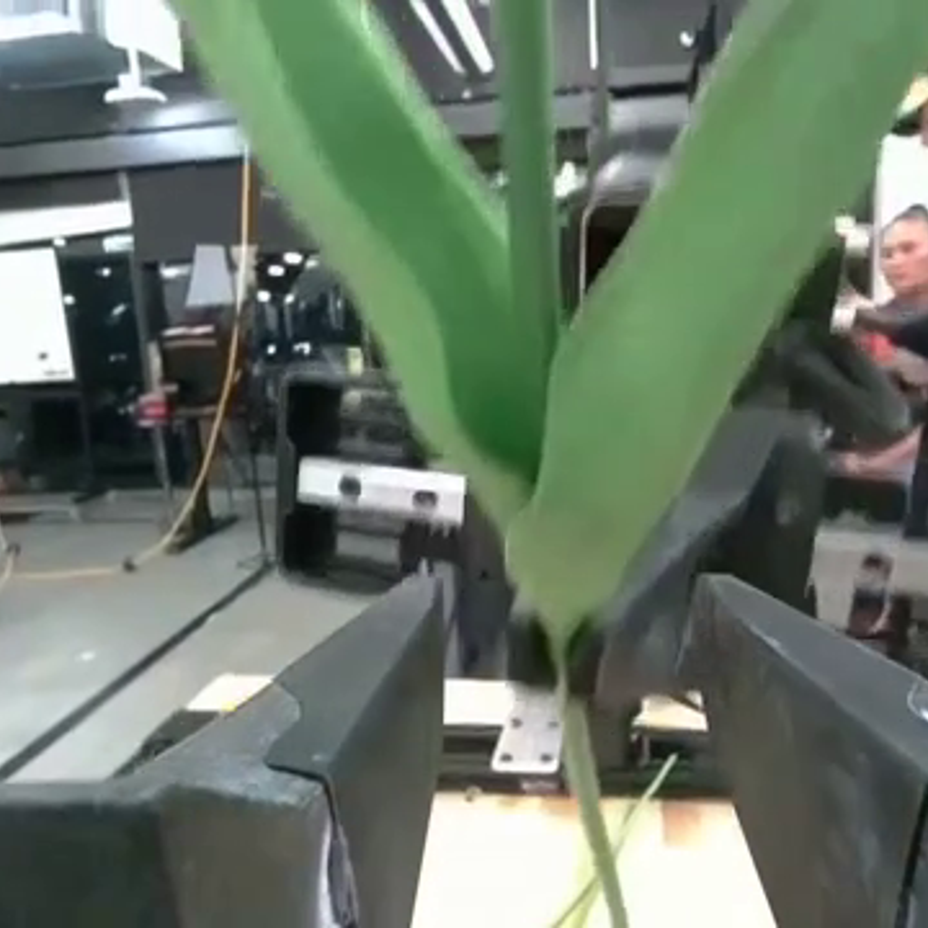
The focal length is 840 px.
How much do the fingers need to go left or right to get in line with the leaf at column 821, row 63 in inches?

0.6 right

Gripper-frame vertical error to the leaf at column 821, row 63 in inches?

2.5 up

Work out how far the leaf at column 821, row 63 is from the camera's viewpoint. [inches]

2.4

